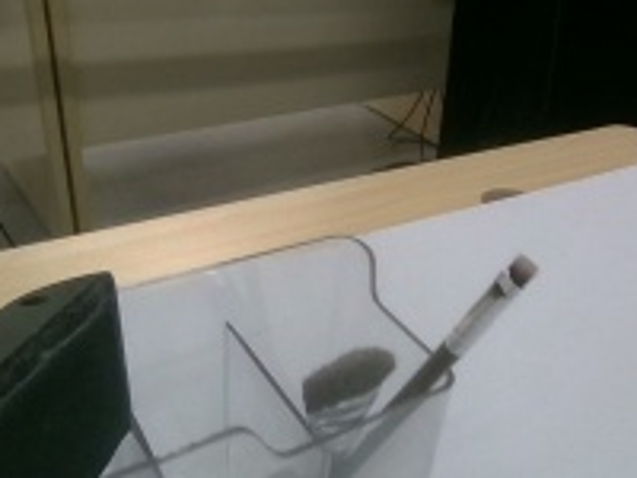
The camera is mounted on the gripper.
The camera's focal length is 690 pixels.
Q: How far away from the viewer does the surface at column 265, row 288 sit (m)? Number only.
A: 0.211
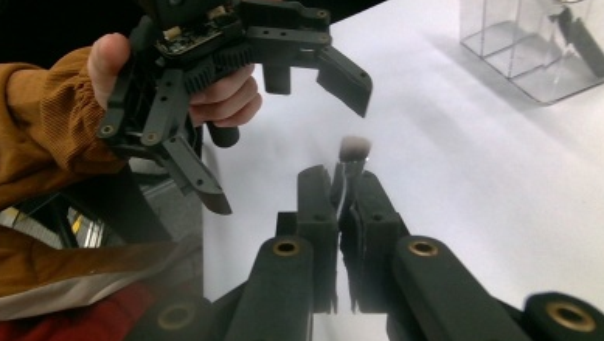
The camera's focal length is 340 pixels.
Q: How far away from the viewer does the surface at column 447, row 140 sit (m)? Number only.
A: 0.279
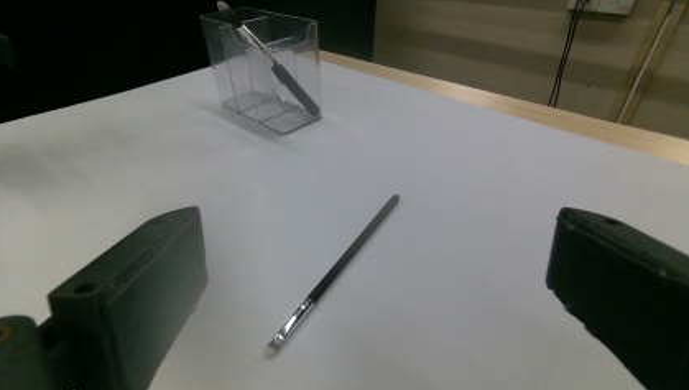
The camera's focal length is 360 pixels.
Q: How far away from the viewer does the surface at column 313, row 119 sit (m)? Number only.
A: 0.390
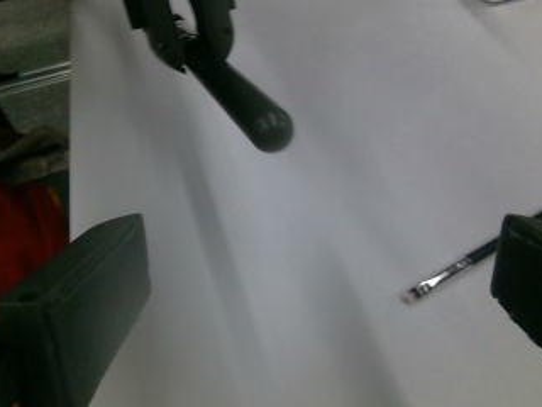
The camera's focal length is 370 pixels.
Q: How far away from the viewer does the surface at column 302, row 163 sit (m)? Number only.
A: 0.210
